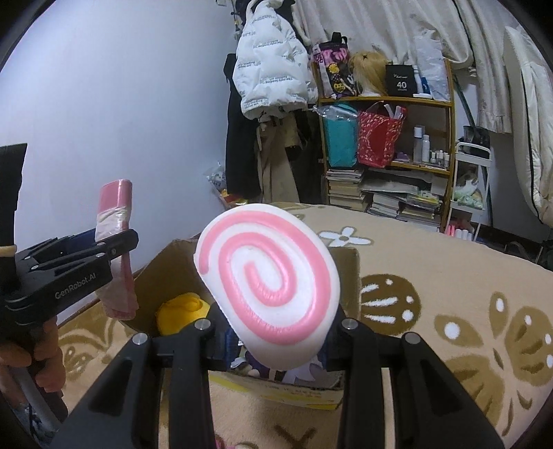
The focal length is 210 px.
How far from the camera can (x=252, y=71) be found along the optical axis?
721 mm

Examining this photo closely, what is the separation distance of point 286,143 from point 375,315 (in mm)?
1031

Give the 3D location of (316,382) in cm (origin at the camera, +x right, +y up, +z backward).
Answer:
(3.5, -13.0, -14.4)

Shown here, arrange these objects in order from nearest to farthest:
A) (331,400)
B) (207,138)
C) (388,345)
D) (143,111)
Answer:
(388,345), (331,400), (143,111), (207,138)

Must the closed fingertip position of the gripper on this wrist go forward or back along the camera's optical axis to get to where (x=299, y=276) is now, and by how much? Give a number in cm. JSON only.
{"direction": "back", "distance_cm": 4.8}

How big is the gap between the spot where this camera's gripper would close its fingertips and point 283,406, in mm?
160

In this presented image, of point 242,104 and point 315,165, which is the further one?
point 315,165

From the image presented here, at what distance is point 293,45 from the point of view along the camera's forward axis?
0.73 m

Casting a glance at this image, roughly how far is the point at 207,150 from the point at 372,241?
112.1 cm

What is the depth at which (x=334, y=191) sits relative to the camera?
1.13 m

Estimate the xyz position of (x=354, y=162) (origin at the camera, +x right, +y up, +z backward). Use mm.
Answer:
(392, 333, -982)

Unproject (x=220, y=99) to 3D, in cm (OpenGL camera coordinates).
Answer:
(-35.1, 81.6, -113.9)

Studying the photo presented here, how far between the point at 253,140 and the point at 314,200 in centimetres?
50.0

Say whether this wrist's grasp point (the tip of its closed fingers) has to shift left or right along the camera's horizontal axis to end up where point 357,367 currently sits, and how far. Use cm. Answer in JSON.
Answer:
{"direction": "right", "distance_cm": 2.5}

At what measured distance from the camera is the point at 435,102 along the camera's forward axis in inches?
24.24

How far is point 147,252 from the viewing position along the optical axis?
1076mm

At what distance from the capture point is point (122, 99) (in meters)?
0.73

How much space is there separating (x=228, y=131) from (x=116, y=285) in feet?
3.60

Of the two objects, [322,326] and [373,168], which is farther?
[373,168]

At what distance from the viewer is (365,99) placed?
0.81m

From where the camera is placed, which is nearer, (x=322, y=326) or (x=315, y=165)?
(x=322, y=326)

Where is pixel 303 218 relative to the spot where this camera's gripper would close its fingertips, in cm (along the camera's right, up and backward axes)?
(6.8, 6.3, -40.1)

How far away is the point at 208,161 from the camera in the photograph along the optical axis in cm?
121.6

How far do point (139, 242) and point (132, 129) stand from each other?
0.62 meters

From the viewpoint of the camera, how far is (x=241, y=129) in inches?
39.91

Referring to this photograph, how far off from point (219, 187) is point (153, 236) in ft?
1.60

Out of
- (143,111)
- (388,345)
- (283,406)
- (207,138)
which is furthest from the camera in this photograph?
(207,138)
